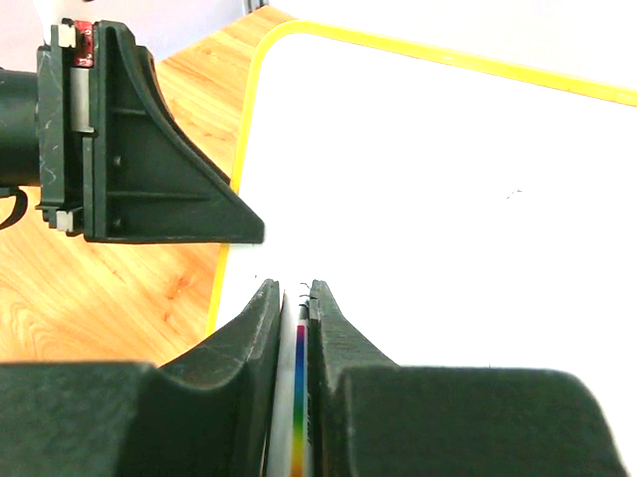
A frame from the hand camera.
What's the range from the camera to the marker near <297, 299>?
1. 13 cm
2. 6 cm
1.
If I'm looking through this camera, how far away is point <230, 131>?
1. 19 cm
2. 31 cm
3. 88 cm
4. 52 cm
4.
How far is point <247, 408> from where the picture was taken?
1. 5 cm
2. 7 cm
2.
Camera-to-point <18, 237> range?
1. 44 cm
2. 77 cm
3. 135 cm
1.
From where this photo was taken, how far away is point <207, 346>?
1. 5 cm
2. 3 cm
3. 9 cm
3.
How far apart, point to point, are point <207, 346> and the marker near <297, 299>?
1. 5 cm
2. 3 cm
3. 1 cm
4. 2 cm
1.
